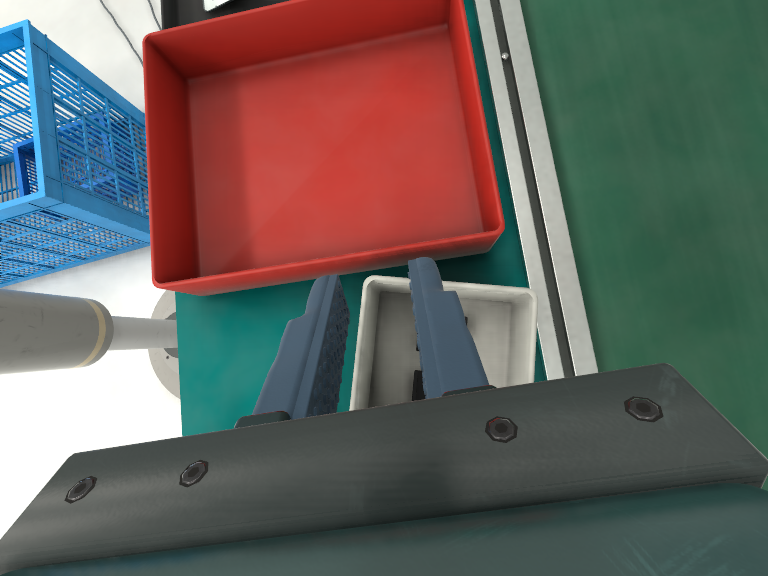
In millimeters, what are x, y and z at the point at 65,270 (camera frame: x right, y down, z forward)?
(-971, -53, 1131)

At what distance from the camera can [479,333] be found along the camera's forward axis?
23.3cm

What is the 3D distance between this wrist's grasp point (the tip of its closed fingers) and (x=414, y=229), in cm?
10.4

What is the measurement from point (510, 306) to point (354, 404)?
11.4cm

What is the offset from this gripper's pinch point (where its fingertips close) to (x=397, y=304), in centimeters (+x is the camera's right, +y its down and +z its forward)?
(1.1, 1.1, 8.9)

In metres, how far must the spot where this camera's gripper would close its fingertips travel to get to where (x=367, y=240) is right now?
0.102

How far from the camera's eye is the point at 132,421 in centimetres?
104.3

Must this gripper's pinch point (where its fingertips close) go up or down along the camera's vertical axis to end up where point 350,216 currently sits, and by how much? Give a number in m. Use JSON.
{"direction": "up", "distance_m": 0.049}

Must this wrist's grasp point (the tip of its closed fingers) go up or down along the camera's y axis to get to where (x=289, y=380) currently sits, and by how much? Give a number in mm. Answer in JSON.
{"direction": "down", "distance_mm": 24}

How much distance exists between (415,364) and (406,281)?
66 mm

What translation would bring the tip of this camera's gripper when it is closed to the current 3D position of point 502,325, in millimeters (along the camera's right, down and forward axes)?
(77, 24, 79)

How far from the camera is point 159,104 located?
24.6cm

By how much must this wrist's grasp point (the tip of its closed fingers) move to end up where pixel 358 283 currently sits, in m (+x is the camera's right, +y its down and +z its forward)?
(-0.015, -0.003, 0.097)

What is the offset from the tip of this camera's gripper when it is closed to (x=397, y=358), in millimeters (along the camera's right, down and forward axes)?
(11, 45, 84)

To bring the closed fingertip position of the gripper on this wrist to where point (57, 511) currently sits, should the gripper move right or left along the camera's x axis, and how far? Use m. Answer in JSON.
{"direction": "left", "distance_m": 0.051}

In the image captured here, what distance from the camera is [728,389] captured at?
0.718ft

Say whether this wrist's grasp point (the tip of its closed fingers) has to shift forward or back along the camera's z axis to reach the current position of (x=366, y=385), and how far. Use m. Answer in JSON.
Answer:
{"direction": "forward", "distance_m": 0.068}

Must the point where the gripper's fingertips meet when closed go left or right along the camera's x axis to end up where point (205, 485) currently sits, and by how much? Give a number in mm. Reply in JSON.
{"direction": "left", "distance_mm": 26}

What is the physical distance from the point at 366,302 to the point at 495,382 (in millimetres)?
98

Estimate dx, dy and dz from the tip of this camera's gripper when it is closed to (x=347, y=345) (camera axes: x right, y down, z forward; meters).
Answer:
(-0.022, 0.038, 0.092)
